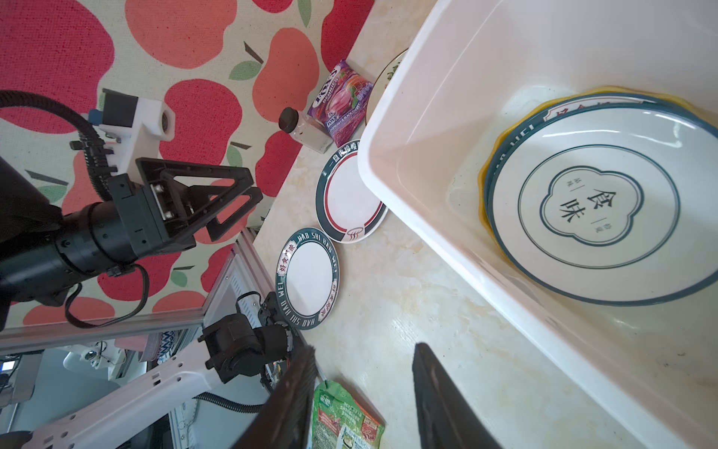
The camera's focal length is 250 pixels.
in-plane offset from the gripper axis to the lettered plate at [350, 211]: Left 2.2 centimeters and down 10.9 centimeters.
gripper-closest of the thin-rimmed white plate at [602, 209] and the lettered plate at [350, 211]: The thin-rimmed white plate.
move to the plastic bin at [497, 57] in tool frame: Right 14.4 centimeters, up 11.1 centimeters and forward 25.0 centimeters.
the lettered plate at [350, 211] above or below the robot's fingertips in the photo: Above.
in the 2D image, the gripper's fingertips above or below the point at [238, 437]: Above.
